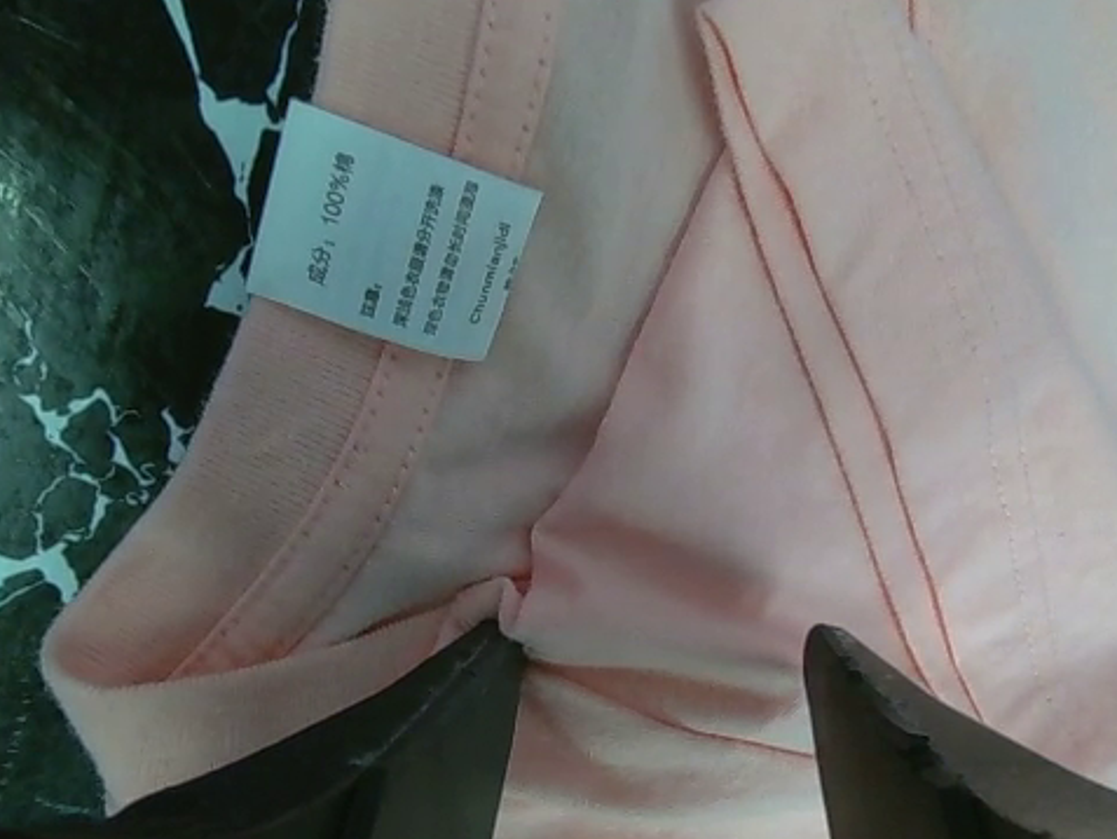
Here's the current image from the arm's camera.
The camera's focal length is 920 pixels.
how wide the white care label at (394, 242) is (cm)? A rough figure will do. 3 cm.
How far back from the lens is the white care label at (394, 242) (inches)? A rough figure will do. 5 in.
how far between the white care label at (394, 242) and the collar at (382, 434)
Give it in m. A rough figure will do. 0.03 m.
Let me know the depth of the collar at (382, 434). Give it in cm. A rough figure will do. 13 cm.
